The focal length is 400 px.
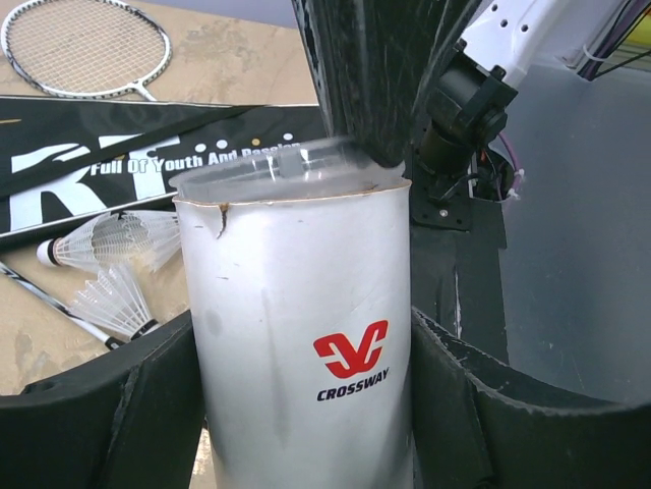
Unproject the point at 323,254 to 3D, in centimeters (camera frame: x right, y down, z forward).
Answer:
(-0.2, 0.1, 8.6)

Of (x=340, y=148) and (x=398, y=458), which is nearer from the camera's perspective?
(x=340, y=148)

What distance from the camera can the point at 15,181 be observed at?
396mm

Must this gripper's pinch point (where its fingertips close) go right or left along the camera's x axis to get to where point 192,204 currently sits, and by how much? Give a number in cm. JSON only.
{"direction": "left", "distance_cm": 2.3}

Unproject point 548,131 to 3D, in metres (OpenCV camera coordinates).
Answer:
(0.311, -0.166, 0.564)

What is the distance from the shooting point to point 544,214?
485 millimetres

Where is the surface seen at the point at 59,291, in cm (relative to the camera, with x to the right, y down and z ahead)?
(-25.9, 4.2, 37.3)

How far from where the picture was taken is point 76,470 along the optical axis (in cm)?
6.5

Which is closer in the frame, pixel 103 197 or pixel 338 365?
pixel 338 365

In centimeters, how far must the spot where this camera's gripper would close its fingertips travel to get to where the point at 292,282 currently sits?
6.4

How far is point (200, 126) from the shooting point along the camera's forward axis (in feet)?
1.53

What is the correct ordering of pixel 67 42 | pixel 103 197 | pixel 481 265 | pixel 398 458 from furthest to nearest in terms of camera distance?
pixel 67 42
pixel 481 265
pixel 103 197
pixel 398 458

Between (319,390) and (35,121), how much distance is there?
510 millimetres

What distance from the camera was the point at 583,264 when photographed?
456 millimetres

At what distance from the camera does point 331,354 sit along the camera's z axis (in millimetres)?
91

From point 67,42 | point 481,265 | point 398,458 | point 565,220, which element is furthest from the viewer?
point 67,42

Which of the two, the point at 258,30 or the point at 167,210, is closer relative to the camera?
the point at 167,210

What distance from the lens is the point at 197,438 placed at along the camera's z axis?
12.9 centimetres

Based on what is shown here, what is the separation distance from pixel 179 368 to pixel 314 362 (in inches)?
1.66

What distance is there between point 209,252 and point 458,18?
0.249 ft

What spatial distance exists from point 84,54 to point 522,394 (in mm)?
667

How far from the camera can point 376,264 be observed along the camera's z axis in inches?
3.65

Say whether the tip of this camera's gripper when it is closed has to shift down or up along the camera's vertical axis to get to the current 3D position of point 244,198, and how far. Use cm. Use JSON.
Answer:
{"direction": "up", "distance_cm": 3.5}

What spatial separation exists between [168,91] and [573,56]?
636 mm

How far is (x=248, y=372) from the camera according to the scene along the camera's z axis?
3.65 inches

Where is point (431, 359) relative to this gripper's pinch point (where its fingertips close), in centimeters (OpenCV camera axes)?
(3.5, 0.5, -4.2)

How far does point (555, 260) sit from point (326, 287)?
449mm
